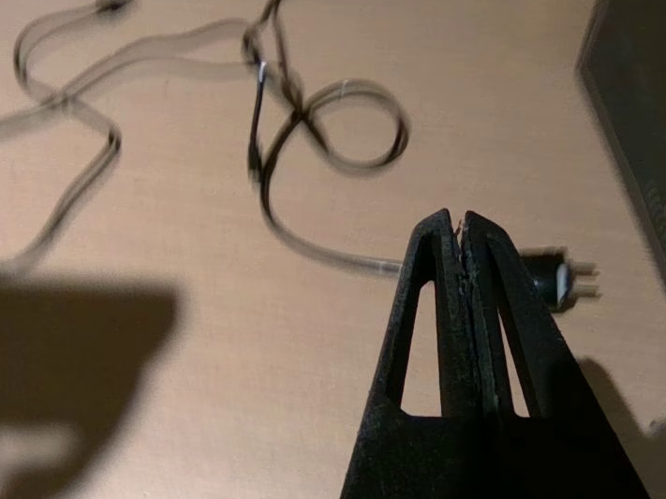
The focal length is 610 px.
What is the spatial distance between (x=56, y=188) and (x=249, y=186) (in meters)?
0.121

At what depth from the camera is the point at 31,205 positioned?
1.298 feet

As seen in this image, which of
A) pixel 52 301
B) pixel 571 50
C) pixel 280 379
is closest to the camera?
pixel 280 379

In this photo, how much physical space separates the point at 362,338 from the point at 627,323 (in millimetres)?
145

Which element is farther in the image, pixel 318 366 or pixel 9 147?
pixel 9 147

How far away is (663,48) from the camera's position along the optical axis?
300 millimetres

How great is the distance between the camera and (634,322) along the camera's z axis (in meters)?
0.313

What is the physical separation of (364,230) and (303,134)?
0.088 meters

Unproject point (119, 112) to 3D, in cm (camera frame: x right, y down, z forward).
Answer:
(-14.4, -9.3, 43.2)

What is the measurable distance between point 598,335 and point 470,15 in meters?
0.270

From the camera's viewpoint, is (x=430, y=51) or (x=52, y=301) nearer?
(x=52, y=301)

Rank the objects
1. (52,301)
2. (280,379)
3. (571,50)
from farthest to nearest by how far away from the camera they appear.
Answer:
(571,50) → (52,301) → (280,379)

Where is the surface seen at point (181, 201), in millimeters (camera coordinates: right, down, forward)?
(-92, -29, 386)

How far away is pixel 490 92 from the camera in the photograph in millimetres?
408

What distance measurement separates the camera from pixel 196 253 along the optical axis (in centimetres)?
36.4

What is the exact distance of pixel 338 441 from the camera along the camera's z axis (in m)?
0.294

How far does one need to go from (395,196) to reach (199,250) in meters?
0.120

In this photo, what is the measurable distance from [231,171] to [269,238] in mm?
59

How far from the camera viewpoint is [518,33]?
438 mm

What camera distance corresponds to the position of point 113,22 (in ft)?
1.589

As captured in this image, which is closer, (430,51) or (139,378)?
(139,378)

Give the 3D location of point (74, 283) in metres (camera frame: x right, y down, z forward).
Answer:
(-0.145, 0.019, 0.361)

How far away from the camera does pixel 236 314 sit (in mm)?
339
